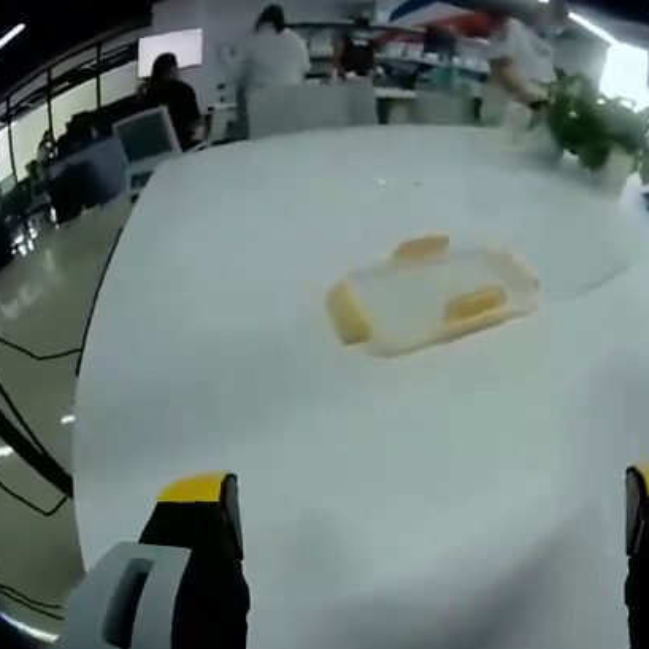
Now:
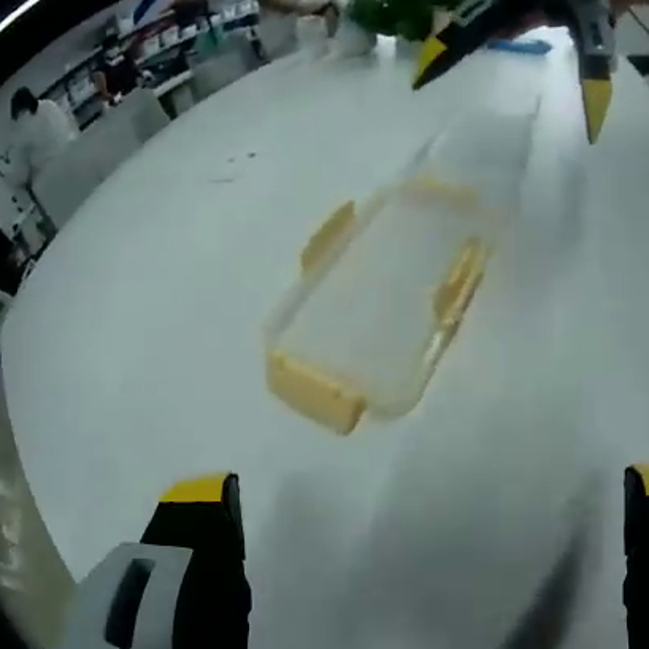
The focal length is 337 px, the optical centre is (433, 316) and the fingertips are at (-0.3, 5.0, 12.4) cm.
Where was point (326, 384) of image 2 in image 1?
[358, 311]
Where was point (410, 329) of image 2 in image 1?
[427, 319]
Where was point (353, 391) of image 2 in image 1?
[369, 325]
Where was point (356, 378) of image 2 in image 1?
[376, 321]
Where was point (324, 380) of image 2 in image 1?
[359, 308]
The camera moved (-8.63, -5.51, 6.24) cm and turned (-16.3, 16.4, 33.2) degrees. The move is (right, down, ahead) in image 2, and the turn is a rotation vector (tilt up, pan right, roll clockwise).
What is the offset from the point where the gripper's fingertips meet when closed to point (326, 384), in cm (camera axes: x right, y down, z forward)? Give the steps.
Same point in image 1: (358, 311)
Lens distortion: small
Without the rotation = (358, 311) rotated by (16.3, -16.4, -33.2) degrees = (230, 290)
Disparity in x = 230 - 326 = -96 px
Pixels from centre = 230 - 433 = -203 px
Depth = (focal length * move right - pixels from centre * move ahead) / disparity = (337 * (-8.63) - (-203) * 6.24) / (-96) = (-2908.31 - (-1266.72)) / (-96) = -1641.59 / (-96) = 17.1 cm
Right of the camera ~ -5.7 cm
Down from the camera ~ 3.6 cm
From the fingertips = (right, down, depth) - fingertips = (-5.7, 3.6, 17.1) - (-0.3, 5.0, 12.4) = (-5.4, -1.4, 4.7) cm
Between the fingers? no
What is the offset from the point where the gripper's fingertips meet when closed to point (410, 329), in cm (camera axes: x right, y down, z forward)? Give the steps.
Same point in image 1: (427, 319)
Lens distortion: small
Without the rotation = (427, 319) rotated by (16.3, -16.4, -33.2) degrees = (304, 256)
Disparity in x = 304 - 410 = -106 px
Pixels from centre = 304 - 433 = -129 px
Depth = (focal length * move right - pixels from centre * move ahead) / disparity = (337 * (-8.63) - (-129) * 6.24) / (-106) = (-2908.31 - (-804.96)) / (-106) = -2103.35 / (-106) = 19.8 cm
Right of the camera = (x - centre x) * depth / focal length = (410 - 433) * 19.8 / 337 = -1.4 cm
Down from the camera = (y - centre y) * depth / focal length = (329 - 316) * 19.8 / 337 = 0.8 cm
From the fingertips = (right, down, depth) - fingertips = (-1.4, 0.8, 19.8) - (-0.3, 5.0, 12.4) = (-1.1, -4.2, 7.4) cm
Between the fingers? no
